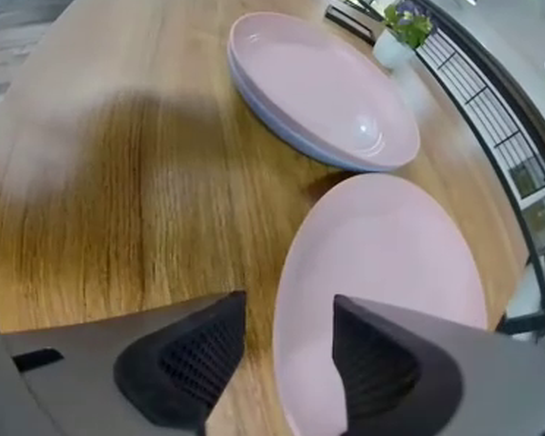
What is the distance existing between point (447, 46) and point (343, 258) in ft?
23.373

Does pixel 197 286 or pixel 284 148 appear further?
pixel 284 148

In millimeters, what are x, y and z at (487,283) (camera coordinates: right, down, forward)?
(326, 111, 251)

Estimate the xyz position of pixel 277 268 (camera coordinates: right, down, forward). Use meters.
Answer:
(0.003, 0.035, 0.153)

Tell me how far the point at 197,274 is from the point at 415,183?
275mm

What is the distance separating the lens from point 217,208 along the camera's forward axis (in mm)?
153

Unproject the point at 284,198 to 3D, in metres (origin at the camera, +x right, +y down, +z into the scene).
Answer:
(0.010, -0.016, 0.175)

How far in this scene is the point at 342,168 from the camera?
8.19 inches

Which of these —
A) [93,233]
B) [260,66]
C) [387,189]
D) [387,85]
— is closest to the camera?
[93,233]

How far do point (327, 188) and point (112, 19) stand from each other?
323mm

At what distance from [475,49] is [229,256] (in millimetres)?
1065

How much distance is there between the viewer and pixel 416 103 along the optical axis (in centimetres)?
37.8

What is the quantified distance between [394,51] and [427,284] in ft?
1.535

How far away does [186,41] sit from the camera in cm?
19.9

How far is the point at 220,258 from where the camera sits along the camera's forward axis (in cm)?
14.2

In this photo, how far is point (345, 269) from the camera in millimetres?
142

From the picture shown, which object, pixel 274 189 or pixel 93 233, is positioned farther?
pixel 274 189

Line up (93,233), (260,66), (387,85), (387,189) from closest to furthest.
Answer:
(93,233)
(387,189)
(260,66)
(387,85)

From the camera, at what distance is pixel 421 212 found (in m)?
0.165

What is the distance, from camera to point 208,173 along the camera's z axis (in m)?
0.159

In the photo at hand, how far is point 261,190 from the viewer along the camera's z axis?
0.170 meters

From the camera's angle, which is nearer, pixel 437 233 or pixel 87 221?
pixel 87 221

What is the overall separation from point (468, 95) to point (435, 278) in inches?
263.46
